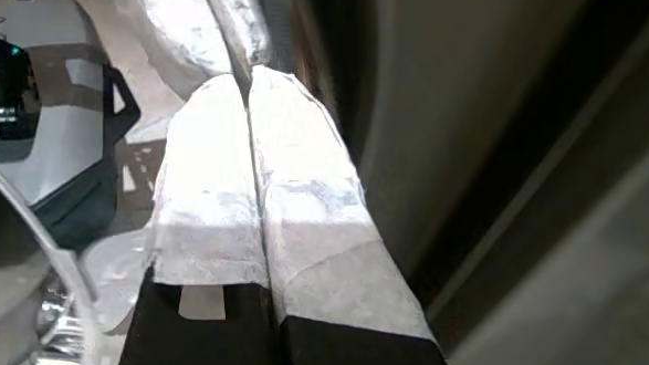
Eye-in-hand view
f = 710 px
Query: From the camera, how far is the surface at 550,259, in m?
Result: I'd estimate 0.305 metres.
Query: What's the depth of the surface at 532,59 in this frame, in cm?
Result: About 24.4 centimetres.
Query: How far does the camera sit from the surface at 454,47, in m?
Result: The surface at 454,47 sits about 0.216 metres away.
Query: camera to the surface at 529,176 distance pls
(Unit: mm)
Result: 286 millimetres or so.
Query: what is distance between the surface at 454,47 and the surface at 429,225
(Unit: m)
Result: Roughly 0.122 metres in a straight line.
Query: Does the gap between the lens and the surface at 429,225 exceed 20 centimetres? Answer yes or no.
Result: yes
